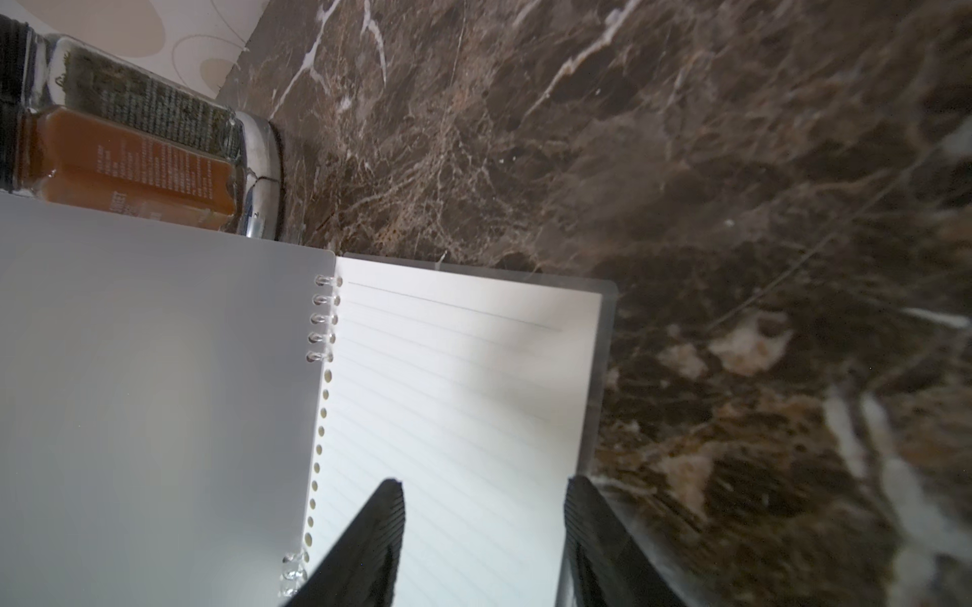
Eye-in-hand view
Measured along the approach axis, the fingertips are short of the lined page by 4.2 cm.
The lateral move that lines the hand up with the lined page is 1.3 cm left.
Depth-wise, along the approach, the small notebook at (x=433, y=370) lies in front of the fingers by 5.4 cm.
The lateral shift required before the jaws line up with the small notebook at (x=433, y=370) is 2.2 cm left.
